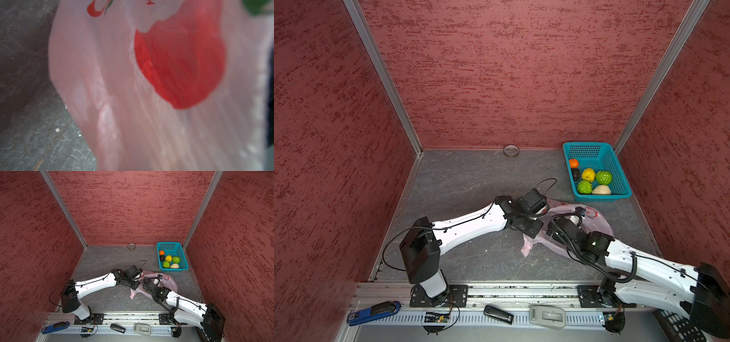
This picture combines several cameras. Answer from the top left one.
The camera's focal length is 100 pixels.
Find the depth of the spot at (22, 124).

roughly 183 mm

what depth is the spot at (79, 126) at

roughly 200 mm

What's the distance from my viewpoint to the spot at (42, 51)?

roughly 183 mm

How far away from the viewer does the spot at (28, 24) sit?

roughly 177 mm

